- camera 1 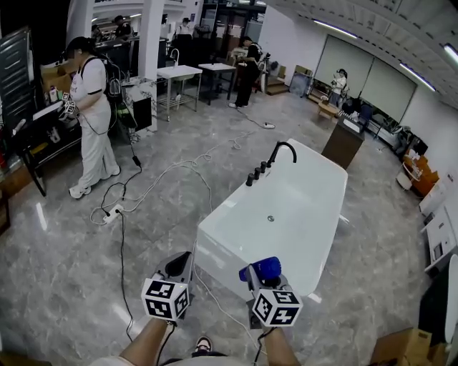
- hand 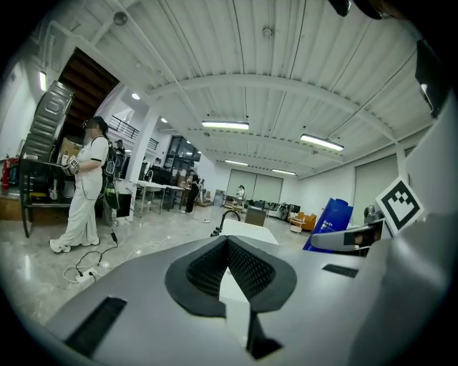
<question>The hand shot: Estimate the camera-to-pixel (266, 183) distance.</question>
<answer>Somewhere near 17.3 feet.</answer>
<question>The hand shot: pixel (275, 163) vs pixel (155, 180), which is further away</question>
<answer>Pixel (275, 163) is further away.</answer>
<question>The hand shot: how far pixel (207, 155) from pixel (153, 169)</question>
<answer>Close to 8.3 feet.</answer>
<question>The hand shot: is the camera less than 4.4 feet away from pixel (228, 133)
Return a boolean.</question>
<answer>False</answer>
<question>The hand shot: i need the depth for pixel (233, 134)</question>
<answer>10.8 feet.</answer>
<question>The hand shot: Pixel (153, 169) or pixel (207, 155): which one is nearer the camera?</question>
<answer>Going with pixel (153, 169).</answer>
